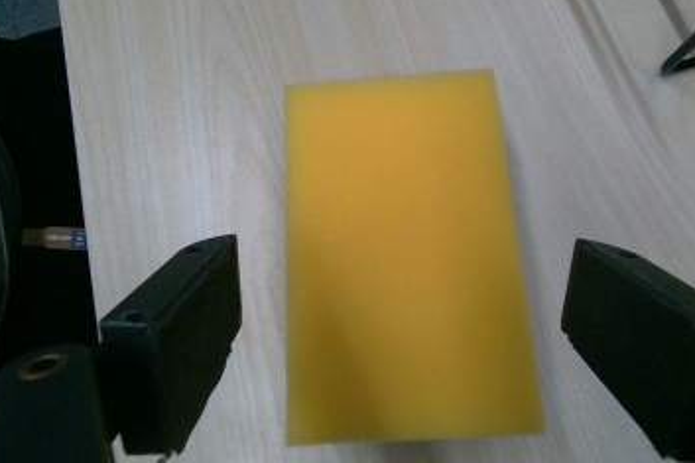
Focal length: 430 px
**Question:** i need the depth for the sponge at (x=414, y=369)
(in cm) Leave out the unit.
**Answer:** 11.7

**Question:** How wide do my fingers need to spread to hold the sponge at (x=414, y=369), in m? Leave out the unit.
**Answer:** 0.067

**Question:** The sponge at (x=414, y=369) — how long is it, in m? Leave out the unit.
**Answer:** 0.108

